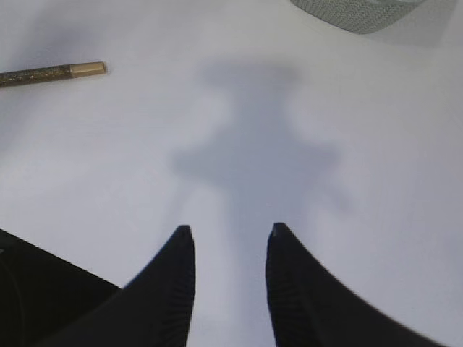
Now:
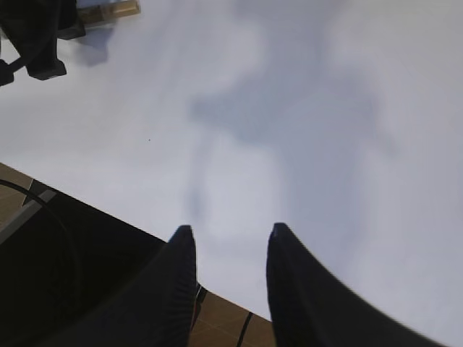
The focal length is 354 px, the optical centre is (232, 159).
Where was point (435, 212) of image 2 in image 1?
[368, 252]
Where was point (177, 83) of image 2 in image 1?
[138, 134]
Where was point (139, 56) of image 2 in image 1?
[104, 109]
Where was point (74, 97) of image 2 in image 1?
[38, 146]
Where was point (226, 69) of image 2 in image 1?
[183, 123]
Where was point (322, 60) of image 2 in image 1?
[266, 118]
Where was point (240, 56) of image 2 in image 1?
[196, 112]
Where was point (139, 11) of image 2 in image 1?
[106, 72]
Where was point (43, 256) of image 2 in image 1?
out of view
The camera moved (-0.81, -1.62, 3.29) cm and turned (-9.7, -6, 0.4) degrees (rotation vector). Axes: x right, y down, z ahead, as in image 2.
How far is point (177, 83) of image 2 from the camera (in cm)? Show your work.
In image 1: (138, 134)
Lens distortion: small
Corrected for the turn = (138, 134) rotated by (9.7, 6, -0.4) degrees = (175, 74)
Shift in y = 74 − 83 = -9 px, too small to triangulate
Depth by eye ≈ 33.7 cm
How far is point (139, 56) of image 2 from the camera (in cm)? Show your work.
In image 1: (104, 109)
Lens distortion: small
Corrected for the turn = (104, 109) rotated by (9.7, 6, -0.4) degrees = (140, 49)
Shift in y = 49 − 56 = -7 px, too small to triangulate
Depth by eye ≈ 33.8 cm
